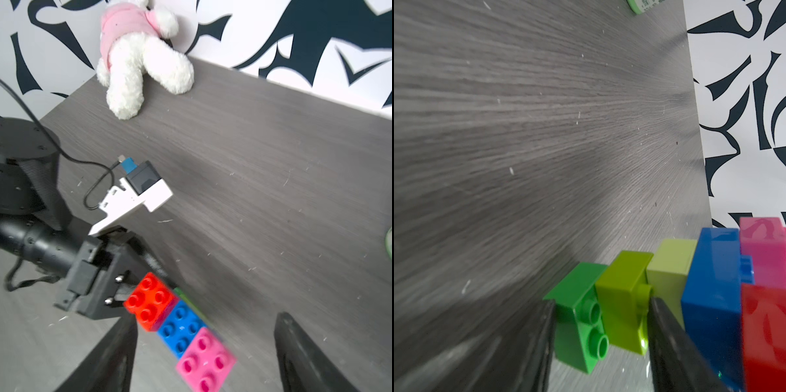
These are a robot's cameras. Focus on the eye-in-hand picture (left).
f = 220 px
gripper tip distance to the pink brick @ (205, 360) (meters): 0.081
